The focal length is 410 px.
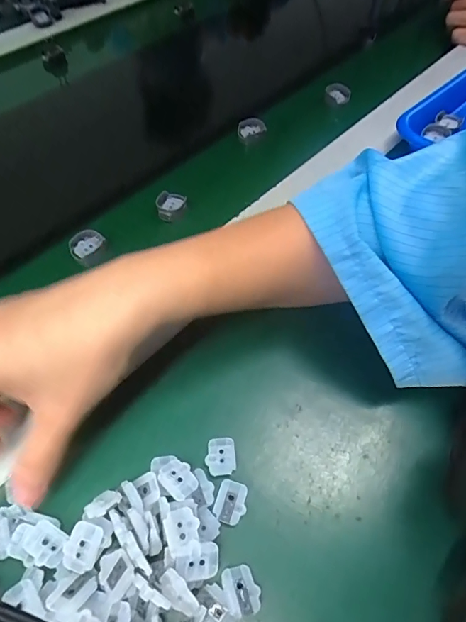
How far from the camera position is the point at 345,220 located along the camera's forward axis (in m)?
0.229

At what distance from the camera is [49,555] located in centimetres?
20.7

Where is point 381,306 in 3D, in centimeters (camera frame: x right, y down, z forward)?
(8.2, -0.2, 22.9)

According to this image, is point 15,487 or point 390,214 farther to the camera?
point 390,214

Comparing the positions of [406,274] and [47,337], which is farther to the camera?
[406,274]

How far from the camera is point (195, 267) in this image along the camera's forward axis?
0.214 m

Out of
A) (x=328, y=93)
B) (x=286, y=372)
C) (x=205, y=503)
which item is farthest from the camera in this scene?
(x=328, y=93)

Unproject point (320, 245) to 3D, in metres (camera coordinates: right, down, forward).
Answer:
(0.049, -0.037, 0.231)

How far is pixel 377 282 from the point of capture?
0.228 meters

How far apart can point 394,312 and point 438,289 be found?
2.6cm

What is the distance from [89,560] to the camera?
0.204m

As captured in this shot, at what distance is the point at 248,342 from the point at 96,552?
5.72 inches

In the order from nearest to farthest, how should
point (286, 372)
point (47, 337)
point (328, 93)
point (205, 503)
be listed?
point (47, 337) < point (205, 503) < point (286, 372) < point (328, 93)

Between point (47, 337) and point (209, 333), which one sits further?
point (209, 333)

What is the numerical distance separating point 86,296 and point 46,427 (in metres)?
0.066

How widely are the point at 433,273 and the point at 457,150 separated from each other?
0.266ft

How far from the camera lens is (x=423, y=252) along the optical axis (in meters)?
0.229

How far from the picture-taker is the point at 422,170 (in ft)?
0.800

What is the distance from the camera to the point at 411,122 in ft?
1.239

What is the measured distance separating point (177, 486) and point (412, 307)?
0.162m

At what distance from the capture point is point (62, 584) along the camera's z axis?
0.197m

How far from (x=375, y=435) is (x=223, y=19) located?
2.762 feet

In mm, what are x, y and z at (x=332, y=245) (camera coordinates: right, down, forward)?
(55, -36, 229)
